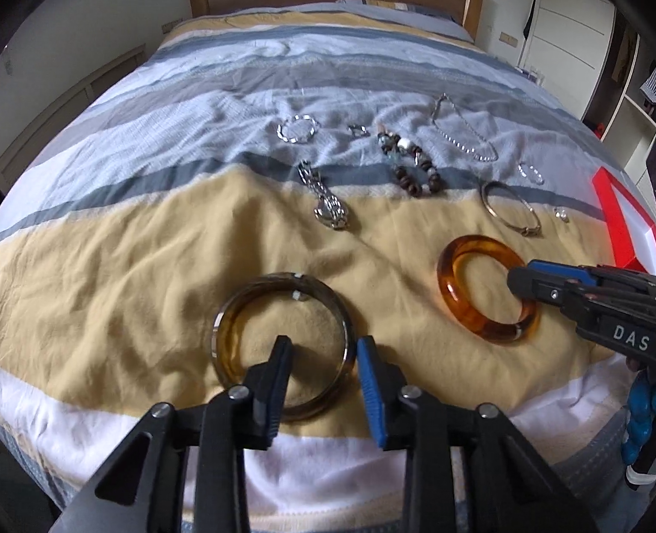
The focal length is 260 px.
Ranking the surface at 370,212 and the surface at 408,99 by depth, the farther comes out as the surface at 408,99.
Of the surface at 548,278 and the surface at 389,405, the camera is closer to the surface at 389,405.
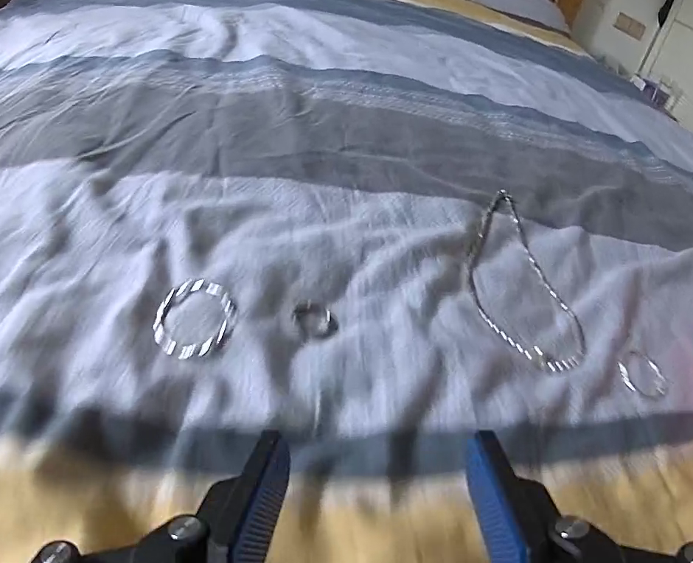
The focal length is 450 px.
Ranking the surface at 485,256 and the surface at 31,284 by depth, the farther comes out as the surface at 485,256.
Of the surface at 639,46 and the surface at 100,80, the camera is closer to the surface at 100,80.
